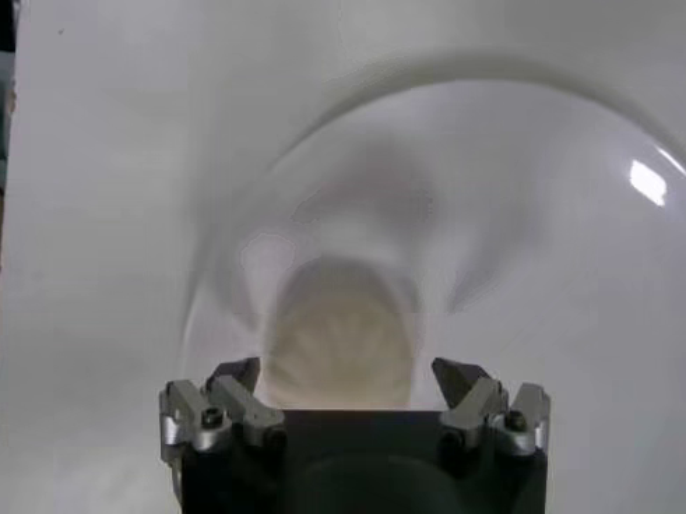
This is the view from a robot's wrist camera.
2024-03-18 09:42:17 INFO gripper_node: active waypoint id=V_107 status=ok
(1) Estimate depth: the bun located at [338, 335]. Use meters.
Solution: 0.259 m
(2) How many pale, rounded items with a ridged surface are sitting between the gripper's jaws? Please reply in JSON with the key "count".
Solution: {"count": 1}
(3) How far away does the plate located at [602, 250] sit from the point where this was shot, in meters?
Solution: 0.266 m
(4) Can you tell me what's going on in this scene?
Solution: A dark gripper with metal-jointed jaws is seen from above, open around a cream-coloured, rounded item with a ridged surface. The item is on a glossy white plate, which sits on a pale surface and catches a bright reflection near its edge.
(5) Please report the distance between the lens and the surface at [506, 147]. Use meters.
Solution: 0.253 m
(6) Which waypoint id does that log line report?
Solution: V_107
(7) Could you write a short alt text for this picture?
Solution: A robot gripper with open jaws reaches toward a pale, ridged, bun-like item on a white plate.
